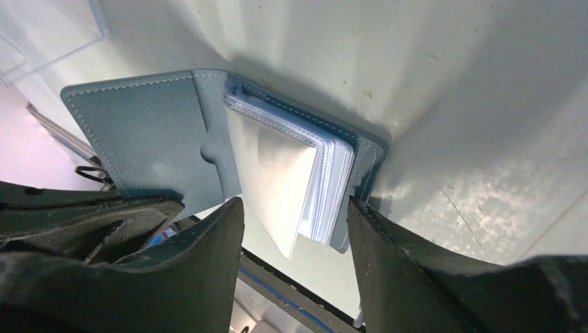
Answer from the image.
What's the spacing between the jaw tips and the wallet located at 152,119?
=> 8.7 cm
